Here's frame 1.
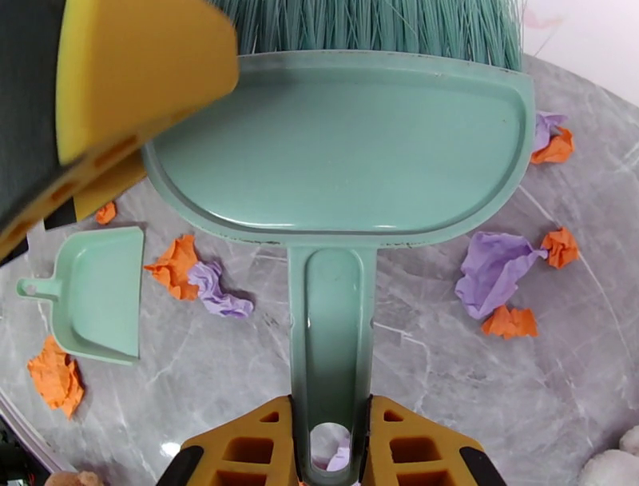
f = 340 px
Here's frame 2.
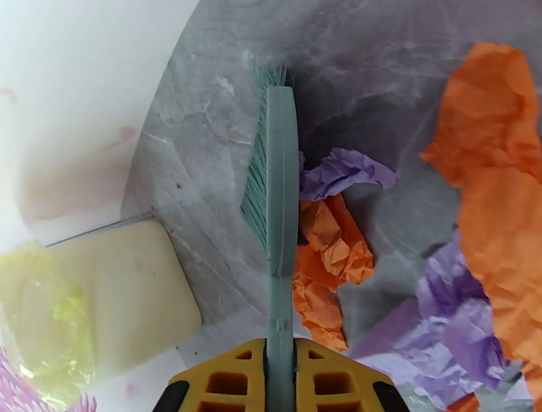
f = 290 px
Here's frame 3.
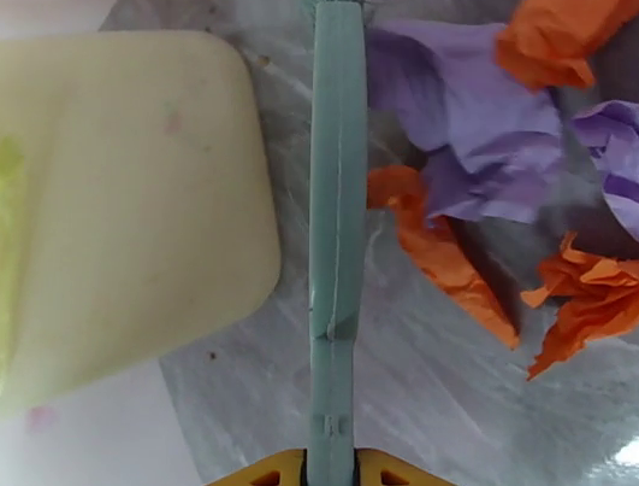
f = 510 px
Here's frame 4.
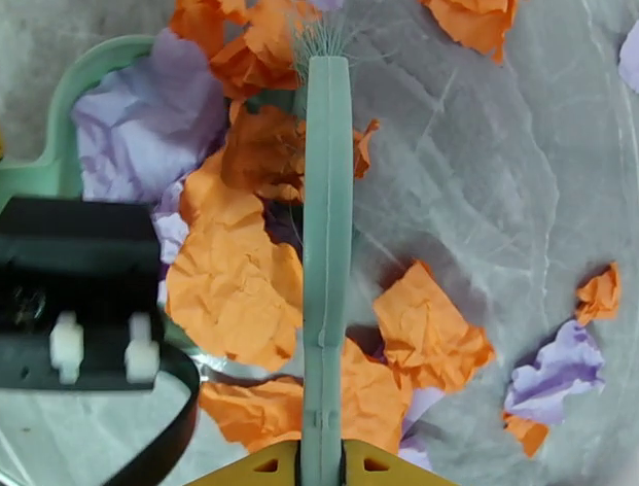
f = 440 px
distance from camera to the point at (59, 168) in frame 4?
That's 16.1 centimeters.
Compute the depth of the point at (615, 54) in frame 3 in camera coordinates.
Roughly 12.9 centimeters.
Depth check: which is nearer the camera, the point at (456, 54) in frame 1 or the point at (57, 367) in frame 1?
The point at (456, 54) in frame 1 is nearer.
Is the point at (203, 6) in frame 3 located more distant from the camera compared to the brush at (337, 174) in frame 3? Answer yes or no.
Yes.
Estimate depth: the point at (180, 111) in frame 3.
I'd estimate 24.4 centimeters.
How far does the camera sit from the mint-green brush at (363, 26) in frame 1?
7.6 centimeters or so.
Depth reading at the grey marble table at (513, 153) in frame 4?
Maybe 22.3 centimeters.
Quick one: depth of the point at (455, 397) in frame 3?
Looks like 22.0 centimeters.
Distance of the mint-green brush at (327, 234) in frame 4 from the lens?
I'd estimate 8.3 centimeters.
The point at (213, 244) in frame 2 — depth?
I'd say 27.3 centimeters.
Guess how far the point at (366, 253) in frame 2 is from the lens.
That's 14.1 centimeters.
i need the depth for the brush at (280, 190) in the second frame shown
About 8.6 centimeters.
